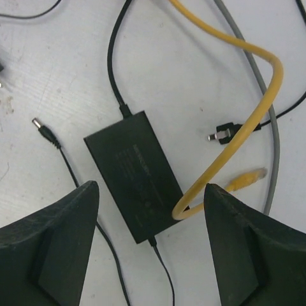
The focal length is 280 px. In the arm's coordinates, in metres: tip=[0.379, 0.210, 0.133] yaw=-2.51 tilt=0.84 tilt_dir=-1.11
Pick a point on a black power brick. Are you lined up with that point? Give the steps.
Black power brick: pixel (136, 181)
Where the gripper would land if it went straight down: (131, 169)
Gap right in the picture ≈ 0.004 m
Gap up in the picture ≈ -0.012 m
Picture right, in the arm's axes = (cos(yaw), sin(yaw)) = (cos(-2.51), sin(-2.51)) = (-0.807, -0.590)
Picture up, in the arm's axes = (-sin(yaw), cos(yaw)) = (0.590, -0.807)
Move = gap right × picture right + gap up × picture up = 0.004 × (-0.807, -0.590) + (-0.012) × (0.590, -0.807) = (-0.010, 0.007) m
Goal = tip + move = (0.379, 0.210) + (-0.010, 0.007) = (0.369, 0.217) m
Distance to move = √((-0.010)² + 0.007²) = 0.012 m
Lined up (within 0.02 m)? 0.012 < 0.02, so yes
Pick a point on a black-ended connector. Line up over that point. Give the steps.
Black-ended connector: pixel (222, 131)
Where the gripper would land if it went straight down: (131, 169)
Gap right in the picture ≈ 0.093 m
Gap up in the picture ≈ 0.034 m
Picture right, in the arm's axes = (cos(yaw), sin(yaw)) = (cos(-2.51), sin(-2.51)) = (-0.807, -0.590)
Picture up, in the arm's axes = (-sin(yaw), cos(yaw)) = (0.590, -0.807)
Move = gap right × picture right + gap up × picture up = 0.093 × (-0.807, -0.590) + 0.034 × (0.590, -0.807) = (-0.055, -0.082) m
Goal = tip + move = (0.379, 0.210) + (-0.055, -0.082) = (0.324, 0.128) m
Distance to move = √((-0.055)² + (-0.082)²) = 0.099 m
Lined up already (within 0.02 m)? 0.099 ≥ 0.02, so no
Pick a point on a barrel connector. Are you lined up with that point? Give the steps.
Barrel connector: pixel (41, 126)
Where the gripper would land if it went straight down: (131, 169)
Gap right in the picture ≈ -0.079 m
Gap up in the picture ≈ 0.037 m
Picture right, in the arm's axes = (cos(yaw), sin(yaw)) = (cos(-2.51), sin(-2.51)) = (-0.807, -0.590)
Picture up, in the arm's axes = (-sin(yaw), cos(yaw)) = (0.590, -0.807)
Move = gap right × picture right + gap up × picture up = -0.079 × (-0.807, -0.590) + 0.037 × (0.590, -0.807) = (0.086, 0.017) m
Goal = tip + move = (0.379, 0.210) + (0.086, 0.017) = (0.465, 0.227) m
Distance to move = √(0.086² + 0.017²) = 0.088 m
Lined up (within 0.02 m)? 0.088 ≥ 0.02, so no
